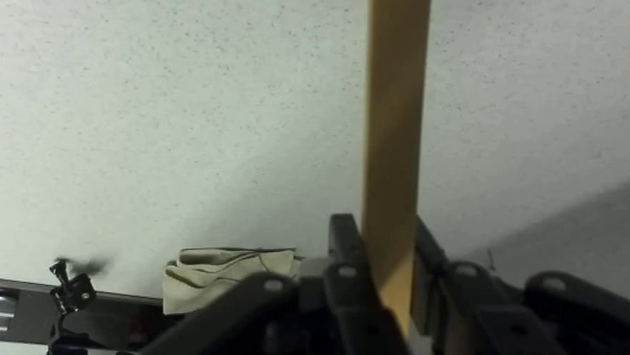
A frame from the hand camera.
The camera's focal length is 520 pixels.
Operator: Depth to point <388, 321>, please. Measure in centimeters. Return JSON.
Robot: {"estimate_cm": 10.2}
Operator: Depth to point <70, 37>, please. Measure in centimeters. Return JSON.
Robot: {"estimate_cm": 30.7}
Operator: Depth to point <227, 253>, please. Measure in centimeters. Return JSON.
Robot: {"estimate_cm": 58.0}
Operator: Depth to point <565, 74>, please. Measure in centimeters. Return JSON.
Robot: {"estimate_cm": 37.3}
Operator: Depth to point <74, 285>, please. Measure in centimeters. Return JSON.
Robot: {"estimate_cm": 58.6}
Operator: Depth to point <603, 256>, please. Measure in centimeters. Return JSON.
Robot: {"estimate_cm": 53.8}
